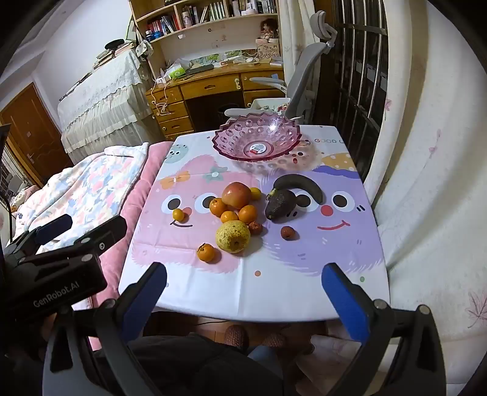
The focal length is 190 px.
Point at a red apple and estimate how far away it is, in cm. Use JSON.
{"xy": [237, 196], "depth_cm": 40.9}
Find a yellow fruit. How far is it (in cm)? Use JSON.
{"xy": [232, 234], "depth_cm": 36.1}
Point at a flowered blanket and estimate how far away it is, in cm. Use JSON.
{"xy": [92, 190], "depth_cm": 84.4}
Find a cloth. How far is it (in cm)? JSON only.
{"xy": [232, 288], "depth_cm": 35.7}
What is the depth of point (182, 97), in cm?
125.5
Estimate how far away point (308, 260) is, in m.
0.36
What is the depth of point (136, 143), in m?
1.52
